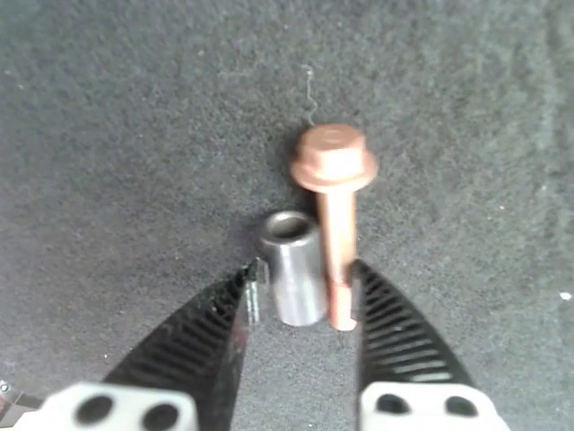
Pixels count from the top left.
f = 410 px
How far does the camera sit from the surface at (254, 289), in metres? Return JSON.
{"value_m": 0.115}
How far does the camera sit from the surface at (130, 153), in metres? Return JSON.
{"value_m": 0.133}
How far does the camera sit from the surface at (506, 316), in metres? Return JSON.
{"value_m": 0.153}
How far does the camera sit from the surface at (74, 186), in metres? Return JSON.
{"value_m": 0.142}
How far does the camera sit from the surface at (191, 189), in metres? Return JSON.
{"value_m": 0.138}
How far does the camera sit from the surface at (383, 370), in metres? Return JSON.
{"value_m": 0.086}
